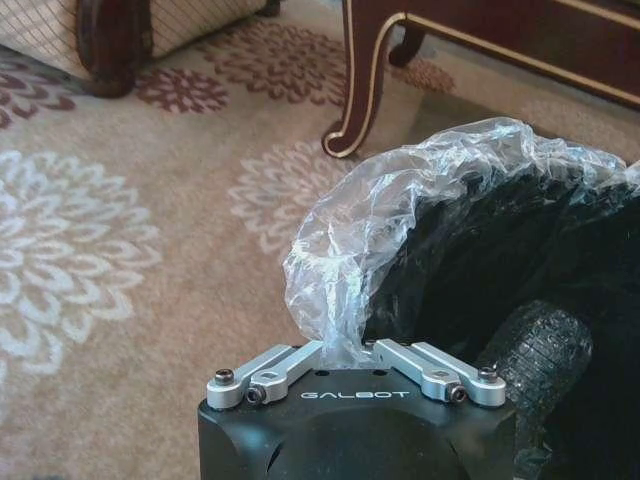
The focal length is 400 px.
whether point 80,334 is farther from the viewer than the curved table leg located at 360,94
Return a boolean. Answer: false
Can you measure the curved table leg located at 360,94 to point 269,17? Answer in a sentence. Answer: I get 87.2cm.
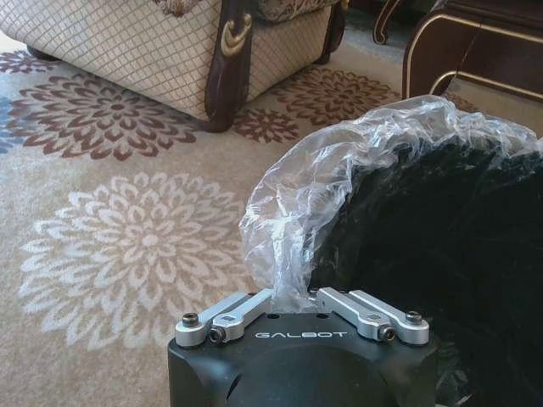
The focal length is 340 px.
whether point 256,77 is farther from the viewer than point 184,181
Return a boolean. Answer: true
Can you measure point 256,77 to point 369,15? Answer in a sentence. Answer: I get 190.8cm.
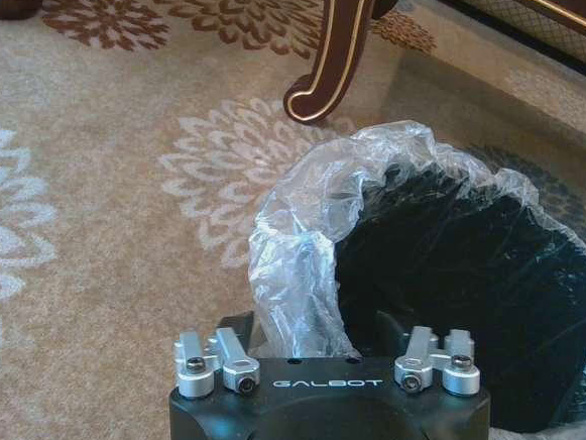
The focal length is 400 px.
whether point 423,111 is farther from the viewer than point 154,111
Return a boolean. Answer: true
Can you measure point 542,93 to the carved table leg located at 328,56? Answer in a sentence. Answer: I get 101.8cm.
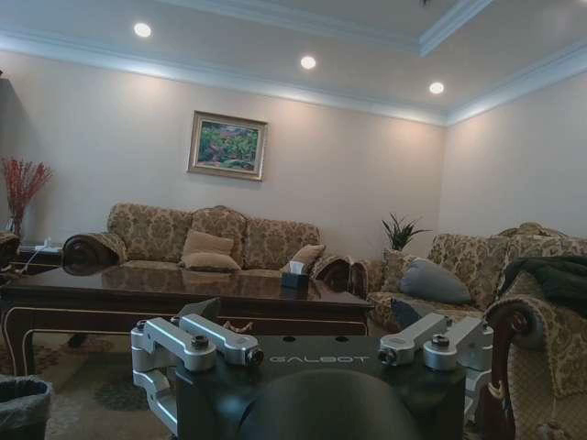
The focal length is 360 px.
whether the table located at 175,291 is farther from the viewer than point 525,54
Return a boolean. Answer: false
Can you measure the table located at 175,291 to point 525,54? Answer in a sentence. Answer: I get 342.9cm.
